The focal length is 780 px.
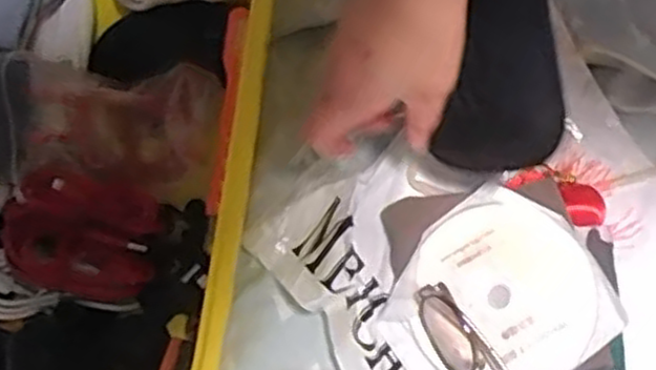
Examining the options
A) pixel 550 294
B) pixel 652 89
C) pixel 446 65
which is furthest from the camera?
pixel 652 89

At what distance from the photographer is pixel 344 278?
1.601ft

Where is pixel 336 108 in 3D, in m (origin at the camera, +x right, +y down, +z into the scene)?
(0.005, -0.043, 0.436)

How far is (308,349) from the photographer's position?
1.691ft

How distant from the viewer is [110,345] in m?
0.506

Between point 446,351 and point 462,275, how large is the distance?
0.161ft

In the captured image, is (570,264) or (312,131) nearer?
(312,131)

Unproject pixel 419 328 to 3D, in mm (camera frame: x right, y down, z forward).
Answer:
(58, 91, 497)

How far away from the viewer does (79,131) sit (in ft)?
1.727

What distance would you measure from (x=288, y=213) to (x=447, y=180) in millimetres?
111

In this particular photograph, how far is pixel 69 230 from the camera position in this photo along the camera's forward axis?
512 millimetres

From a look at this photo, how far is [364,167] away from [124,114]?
170 mm

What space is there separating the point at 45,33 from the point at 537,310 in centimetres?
39.7

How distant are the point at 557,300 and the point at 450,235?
3.12 inches

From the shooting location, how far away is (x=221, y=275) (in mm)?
450

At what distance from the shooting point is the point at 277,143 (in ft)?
1.818

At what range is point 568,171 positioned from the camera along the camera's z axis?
1.793ft

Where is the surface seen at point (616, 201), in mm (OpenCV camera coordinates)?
(207, 12, 547)

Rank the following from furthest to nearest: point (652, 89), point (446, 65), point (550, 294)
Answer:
1. point (652, 89)
2. point (550, 294)
3. point (446, 65)

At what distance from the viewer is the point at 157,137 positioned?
566 mm

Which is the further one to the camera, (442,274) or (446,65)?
(442,274)

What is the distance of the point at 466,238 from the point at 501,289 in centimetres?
4.0

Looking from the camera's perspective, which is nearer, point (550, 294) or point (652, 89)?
point (550, 294)
